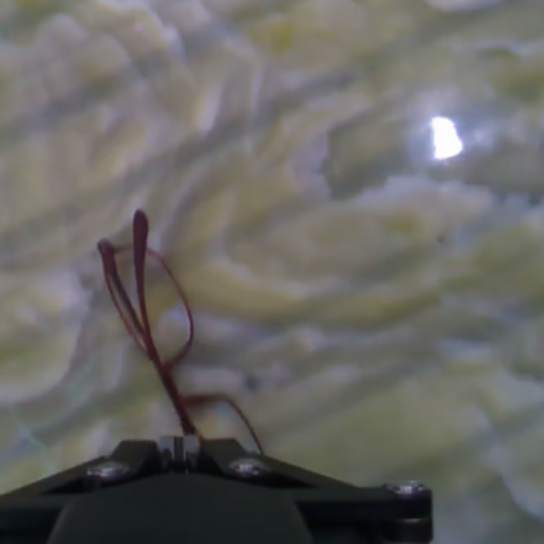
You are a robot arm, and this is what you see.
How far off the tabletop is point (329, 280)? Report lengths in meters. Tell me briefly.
Its height is 0.000 meters.
